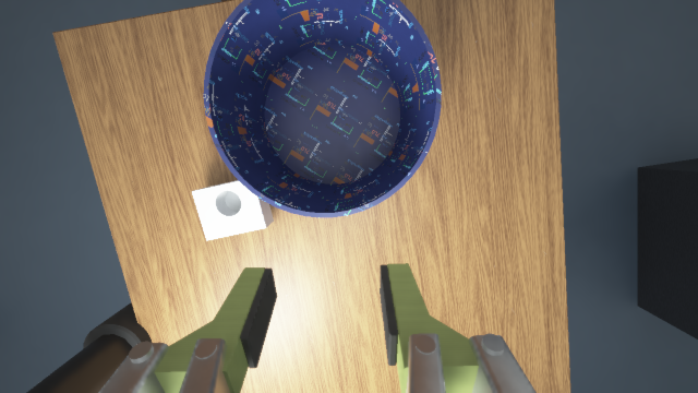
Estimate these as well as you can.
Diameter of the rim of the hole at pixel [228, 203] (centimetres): 3.3 centimetres
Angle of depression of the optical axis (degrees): 81°
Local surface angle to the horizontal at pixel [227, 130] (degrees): 86°
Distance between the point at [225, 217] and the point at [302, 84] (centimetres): 19.5 centimetres
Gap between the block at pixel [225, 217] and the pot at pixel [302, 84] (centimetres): 2.9 centimetres
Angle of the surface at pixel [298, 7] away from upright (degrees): 4°
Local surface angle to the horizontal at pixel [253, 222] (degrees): 0°
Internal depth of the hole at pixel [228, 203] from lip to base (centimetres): 2.9 centimetres
